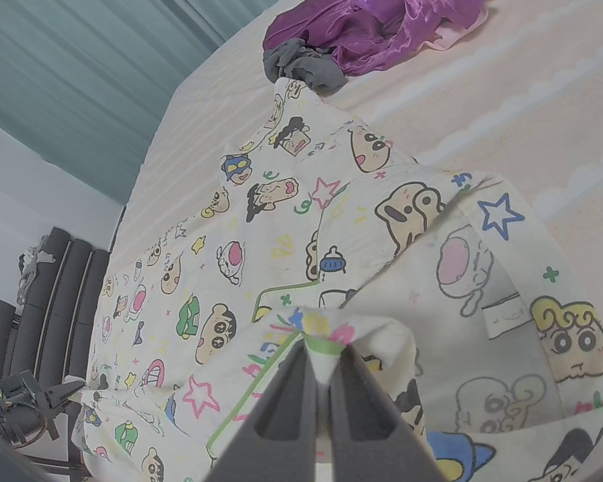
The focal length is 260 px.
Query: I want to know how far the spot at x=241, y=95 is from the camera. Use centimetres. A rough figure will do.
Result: 45 centimeters
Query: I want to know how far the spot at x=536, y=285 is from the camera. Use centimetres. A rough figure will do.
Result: 10 centimeters
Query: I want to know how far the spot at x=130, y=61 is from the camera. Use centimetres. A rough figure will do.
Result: 115 centimeters
